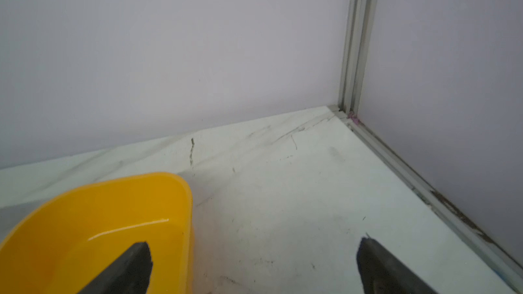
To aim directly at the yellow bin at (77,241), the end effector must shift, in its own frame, down.
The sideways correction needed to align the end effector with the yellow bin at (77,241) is 19 centimeters to the left.
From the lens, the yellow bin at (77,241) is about 24 centimeters away.
